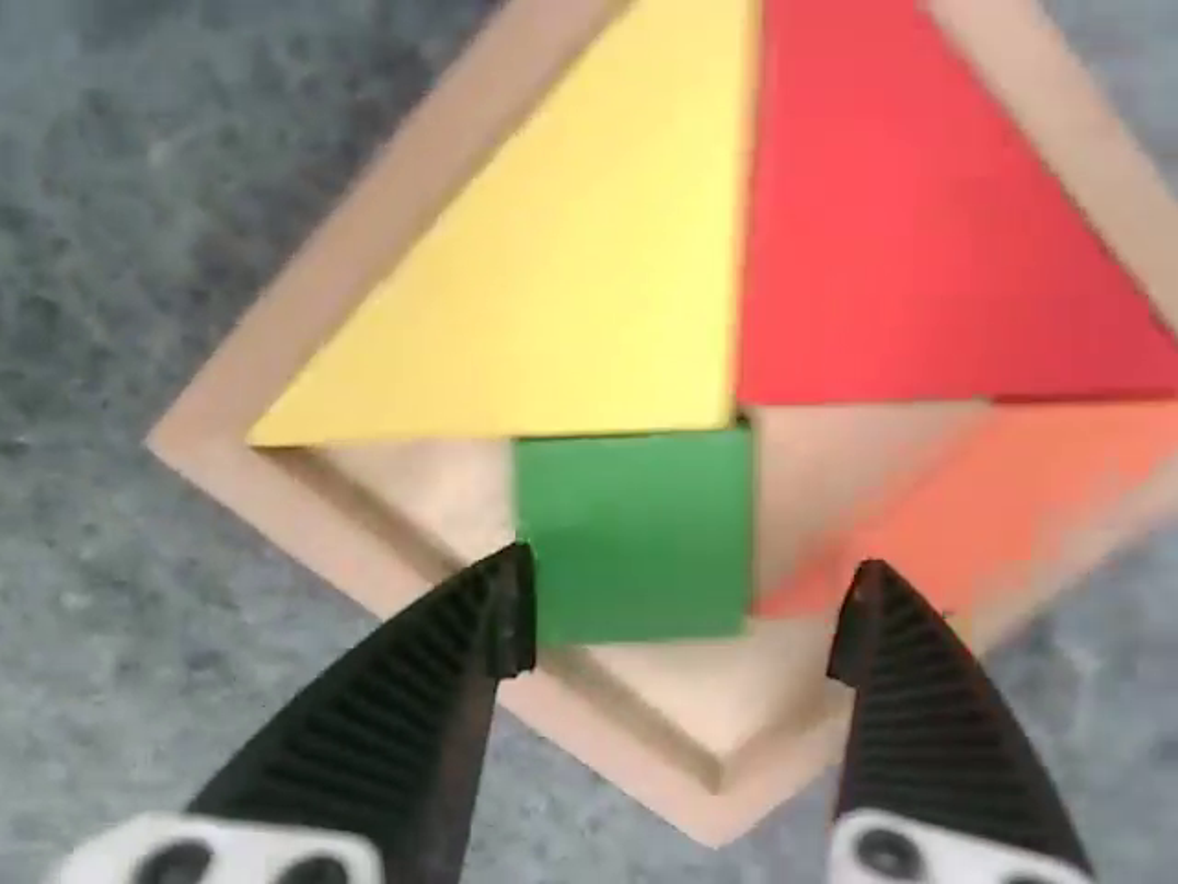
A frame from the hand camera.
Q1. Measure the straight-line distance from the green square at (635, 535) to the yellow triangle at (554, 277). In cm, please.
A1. ~4.3 centimetres

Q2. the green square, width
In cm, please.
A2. About 3.5 centimetres, judging by the image.

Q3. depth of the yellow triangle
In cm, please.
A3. 11.7 centimetres.

